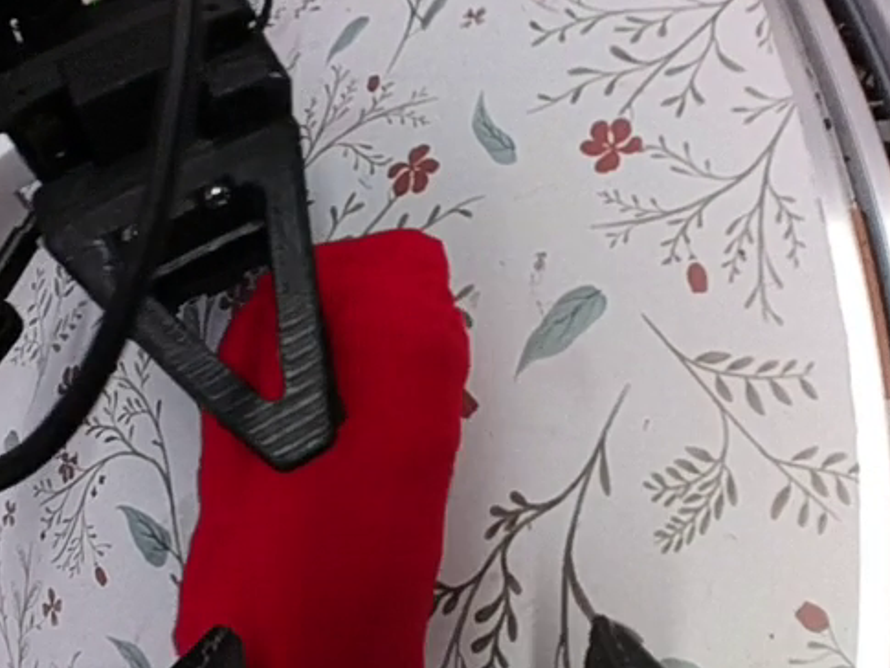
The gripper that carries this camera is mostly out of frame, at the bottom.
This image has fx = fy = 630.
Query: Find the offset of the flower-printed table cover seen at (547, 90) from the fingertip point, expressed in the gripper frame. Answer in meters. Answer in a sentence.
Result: Travel 0.042 m right, 0.079 m up and 0.139 m forward.
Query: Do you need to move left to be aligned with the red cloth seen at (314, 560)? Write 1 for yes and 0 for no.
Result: 1
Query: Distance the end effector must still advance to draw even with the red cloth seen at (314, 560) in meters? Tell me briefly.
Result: Roughly 0.025 m.
